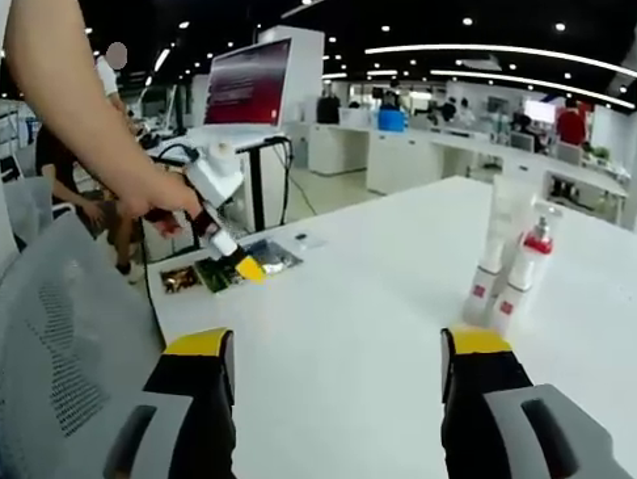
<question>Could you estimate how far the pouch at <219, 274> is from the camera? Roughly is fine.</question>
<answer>The distance from the camera to the pouch at <219, 274> is 42 centimeters.</answer>
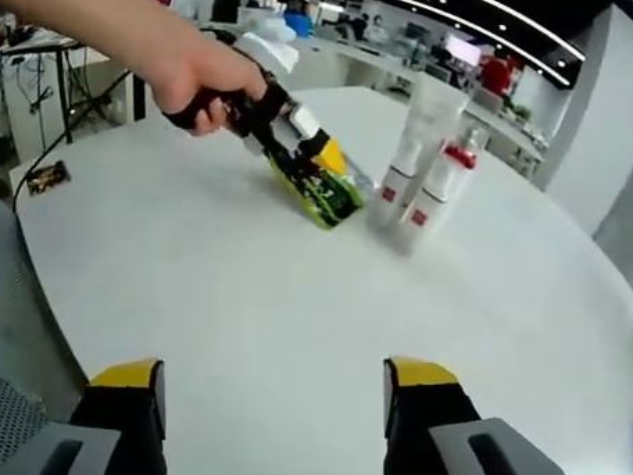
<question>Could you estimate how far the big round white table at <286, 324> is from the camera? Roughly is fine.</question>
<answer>The distance from the camera to the big round white table at <286, 324> is 23 centimeters.</answer>
